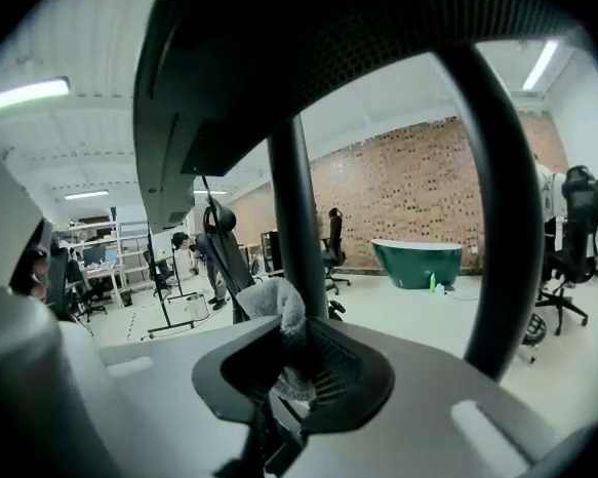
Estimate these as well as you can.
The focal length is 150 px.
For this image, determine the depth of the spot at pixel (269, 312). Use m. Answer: 0.11 metres
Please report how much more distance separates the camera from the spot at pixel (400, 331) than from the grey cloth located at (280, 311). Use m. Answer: 1.01 metres
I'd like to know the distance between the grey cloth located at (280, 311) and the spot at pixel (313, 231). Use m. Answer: 0.09 metres
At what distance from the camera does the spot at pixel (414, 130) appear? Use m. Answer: 1.94 metres
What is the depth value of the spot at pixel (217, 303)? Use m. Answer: 2.15 metres
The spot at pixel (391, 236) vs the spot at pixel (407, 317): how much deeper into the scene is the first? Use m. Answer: 1.16 metres
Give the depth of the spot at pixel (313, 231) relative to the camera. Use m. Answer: 0.17 metres
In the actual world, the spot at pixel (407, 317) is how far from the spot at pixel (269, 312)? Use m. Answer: 1.79 metres
